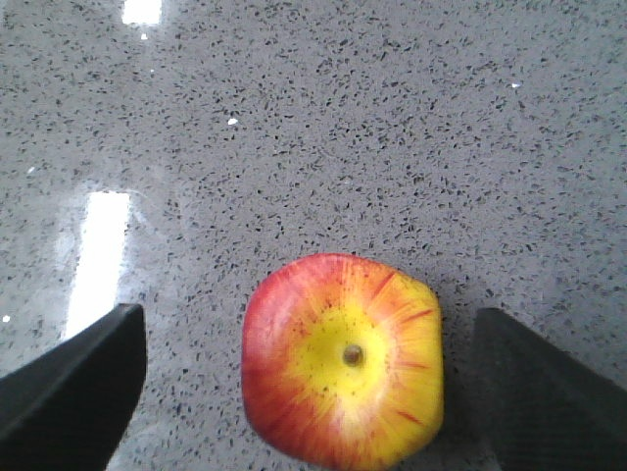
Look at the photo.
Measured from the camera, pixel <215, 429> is 20.0 cm away.
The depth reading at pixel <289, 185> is 22.7 cm.
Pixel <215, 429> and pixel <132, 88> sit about 16.7 cm from each other.
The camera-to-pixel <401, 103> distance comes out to 23.5 cm.
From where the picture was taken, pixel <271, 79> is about 24.3 cm away.
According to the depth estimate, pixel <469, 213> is 21.8 cm from the camera.
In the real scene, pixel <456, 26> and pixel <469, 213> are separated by 9.9 cm, point to point.
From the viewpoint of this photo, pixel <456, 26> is 24.5 cm away.
